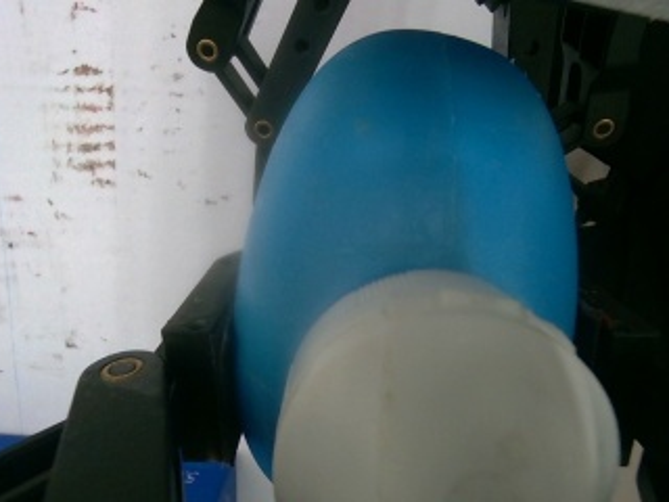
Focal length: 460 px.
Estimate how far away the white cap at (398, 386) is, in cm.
5.8
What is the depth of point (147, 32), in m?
0.271
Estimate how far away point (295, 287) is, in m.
0.073
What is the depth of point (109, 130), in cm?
28.4
